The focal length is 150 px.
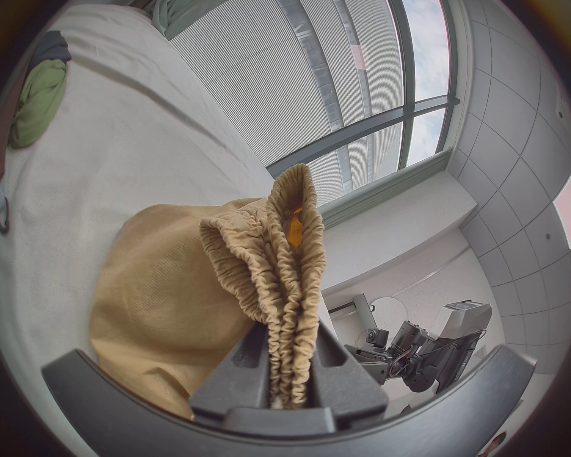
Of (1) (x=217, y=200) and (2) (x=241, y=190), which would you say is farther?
(2) (x=241, y=190)

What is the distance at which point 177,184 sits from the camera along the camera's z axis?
0.827ft

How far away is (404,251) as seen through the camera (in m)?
1.61

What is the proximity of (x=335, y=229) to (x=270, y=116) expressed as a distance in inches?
61.24

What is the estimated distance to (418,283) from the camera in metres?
1.88

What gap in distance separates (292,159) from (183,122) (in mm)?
1108

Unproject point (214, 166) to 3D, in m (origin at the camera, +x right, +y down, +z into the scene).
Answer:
(-0.209, -0.186, 0.414)

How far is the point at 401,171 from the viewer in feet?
5.25

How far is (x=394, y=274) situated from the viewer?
205.4cm

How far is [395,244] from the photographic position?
167.4 centimetres

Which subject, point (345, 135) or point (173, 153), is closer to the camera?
point (173, 153)

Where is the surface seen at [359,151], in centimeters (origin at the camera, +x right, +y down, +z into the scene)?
(77.0, -79.2, 138.4)

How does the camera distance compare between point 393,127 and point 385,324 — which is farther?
point 385,324

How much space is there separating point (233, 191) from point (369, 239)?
1863 millimetres

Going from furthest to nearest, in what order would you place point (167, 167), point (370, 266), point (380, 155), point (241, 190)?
1. point (370, 266)
2. point (380, 155)
3. point (241, 190)
4. point (167, 167)

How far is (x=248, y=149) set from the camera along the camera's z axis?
959 mm

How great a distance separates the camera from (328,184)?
1653 mm

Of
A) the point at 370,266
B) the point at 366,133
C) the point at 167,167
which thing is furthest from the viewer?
the point at 370,266

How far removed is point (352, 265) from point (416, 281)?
130.3 cm

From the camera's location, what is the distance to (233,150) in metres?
0.63

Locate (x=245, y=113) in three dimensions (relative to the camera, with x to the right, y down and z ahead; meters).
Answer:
(-0.283, -0.829, 0.929)

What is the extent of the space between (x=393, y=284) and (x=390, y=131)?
2123mm

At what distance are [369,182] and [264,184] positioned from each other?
1.53 m
